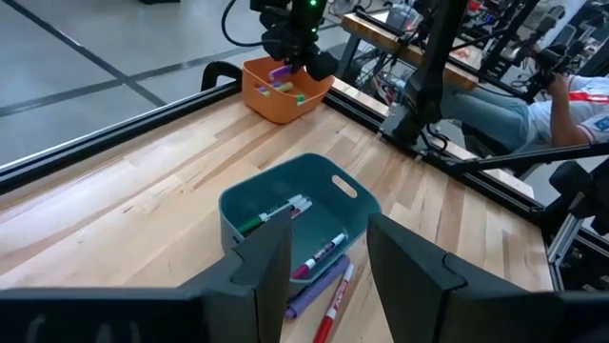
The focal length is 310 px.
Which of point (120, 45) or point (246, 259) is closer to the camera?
point (246, 259)

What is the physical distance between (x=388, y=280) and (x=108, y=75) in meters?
2.502

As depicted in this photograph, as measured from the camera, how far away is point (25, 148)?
143.2 centimetres

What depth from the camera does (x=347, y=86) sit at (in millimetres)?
931

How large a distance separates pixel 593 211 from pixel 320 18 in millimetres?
634

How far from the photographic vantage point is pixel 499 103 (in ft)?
5.964

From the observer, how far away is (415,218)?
56.9cm

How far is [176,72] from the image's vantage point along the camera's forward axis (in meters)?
2.370

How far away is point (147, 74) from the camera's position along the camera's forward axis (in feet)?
7.308

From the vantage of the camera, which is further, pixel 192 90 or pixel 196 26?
pixel 196 26

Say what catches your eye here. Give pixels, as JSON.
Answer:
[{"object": "purple marker", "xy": [319, 287]}]

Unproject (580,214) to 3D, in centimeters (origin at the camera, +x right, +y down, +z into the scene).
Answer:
(53.7, 8.0, 59.6)

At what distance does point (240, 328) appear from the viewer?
0.154 ft

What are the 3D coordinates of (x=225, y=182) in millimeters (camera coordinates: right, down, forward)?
(-127, 13, 482)

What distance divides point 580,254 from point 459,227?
339 millimetres

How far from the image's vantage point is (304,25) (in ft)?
1.800

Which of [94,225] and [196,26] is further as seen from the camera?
[196,26]

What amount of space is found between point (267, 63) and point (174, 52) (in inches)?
90.30
